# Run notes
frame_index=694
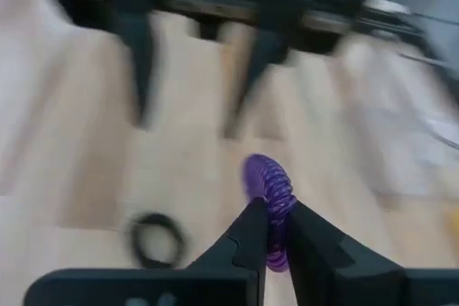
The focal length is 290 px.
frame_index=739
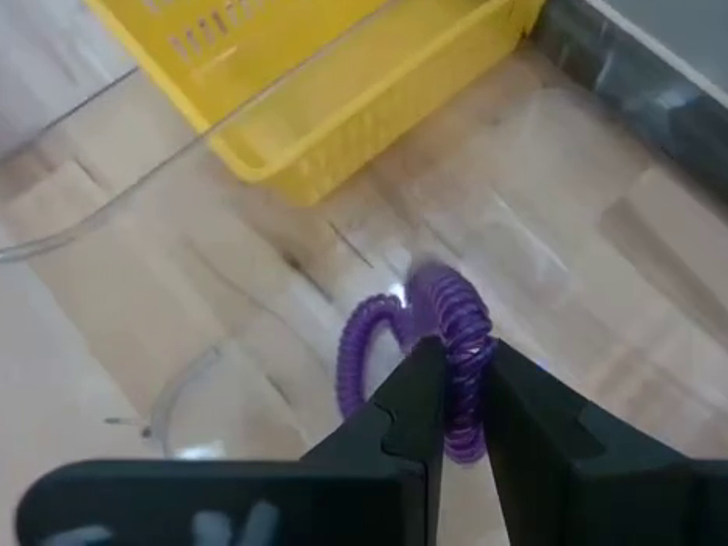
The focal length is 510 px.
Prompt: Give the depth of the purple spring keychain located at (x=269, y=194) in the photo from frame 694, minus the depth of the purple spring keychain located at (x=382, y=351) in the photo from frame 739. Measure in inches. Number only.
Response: -3.3

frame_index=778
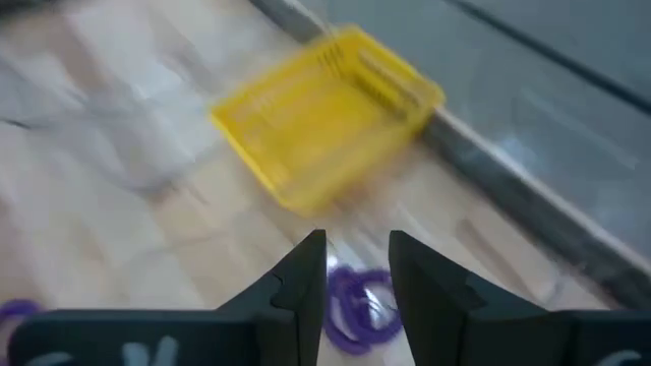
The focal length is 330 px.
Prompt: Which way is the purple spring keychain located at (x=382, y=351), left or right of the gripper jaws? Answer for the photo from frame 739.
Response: left

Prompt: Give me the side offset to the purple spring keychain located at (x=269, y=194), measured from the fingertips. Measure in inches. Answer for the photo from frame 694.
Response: left by 0.1

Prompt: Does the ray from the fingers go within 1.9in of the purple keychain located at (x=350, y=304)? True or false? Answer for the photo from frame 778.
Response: false

